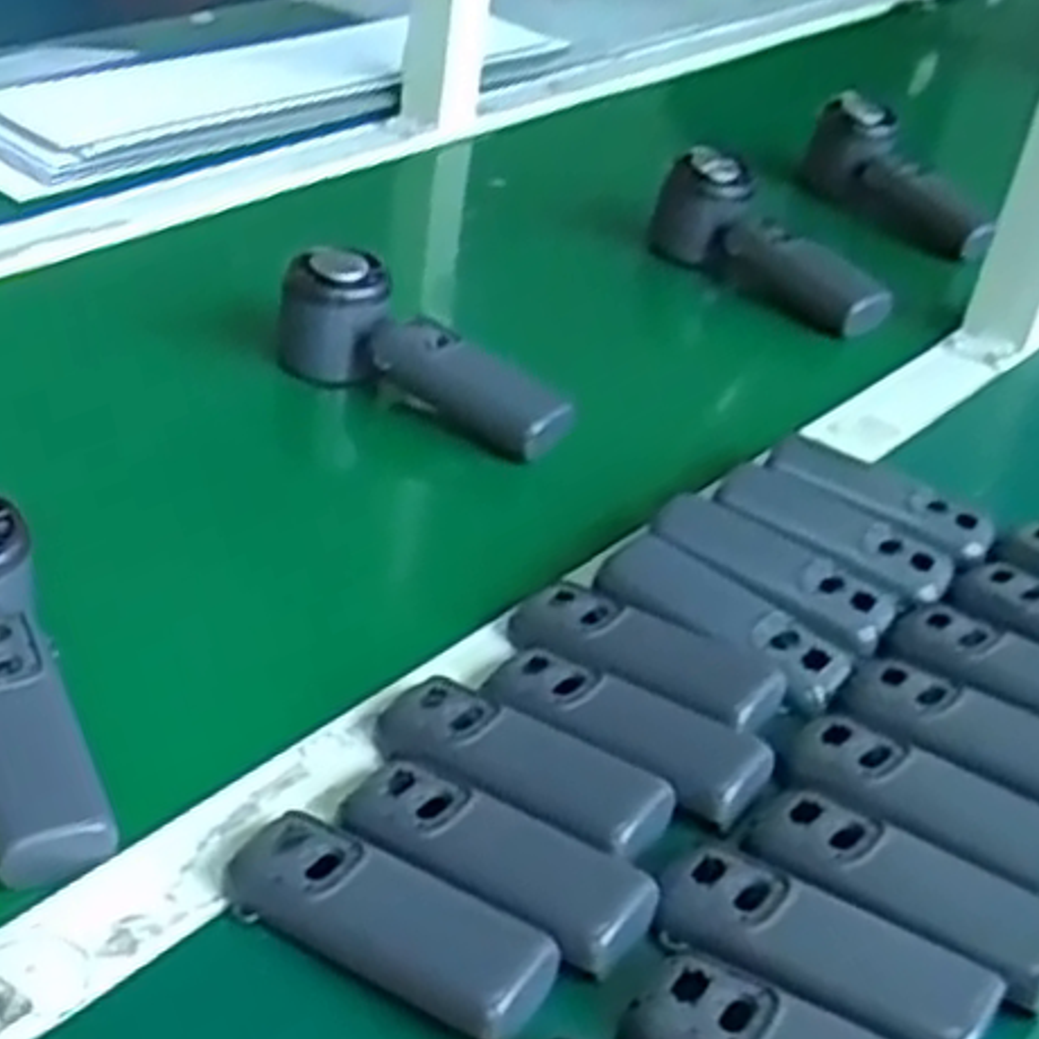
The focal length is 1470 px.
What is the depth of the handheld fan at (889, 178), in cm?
97.1
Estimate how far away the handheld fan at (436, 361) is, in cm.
73.6
